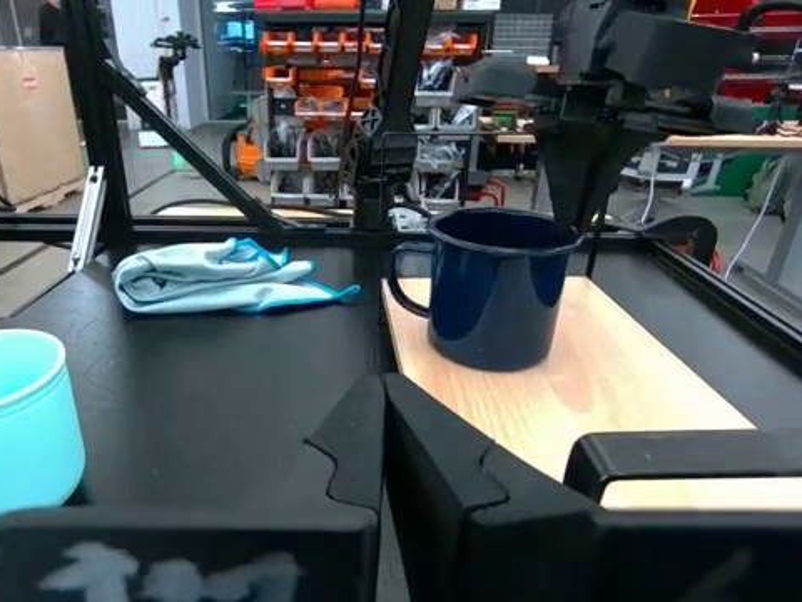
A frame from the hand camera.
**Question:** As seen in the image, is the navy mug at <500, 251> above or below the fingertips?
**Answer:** The navy mug at <500, 251> appears above the fingertips in the image.

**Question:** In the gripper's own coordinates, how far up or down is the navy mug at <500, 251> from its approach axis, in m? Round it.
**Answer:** Move the gripper 0.03 m down.

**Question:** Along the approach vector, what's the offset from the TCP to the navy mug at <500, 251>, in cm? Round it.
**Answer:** 23 cm.

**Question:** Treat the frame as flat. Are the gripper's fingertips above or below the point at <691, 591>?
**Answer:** In the frame, the gripper's fingertips are above the point at <691, 591>.

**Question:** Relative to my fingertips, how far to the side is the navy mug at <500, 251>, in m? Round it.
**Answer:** Probably 0.10 m to the right.

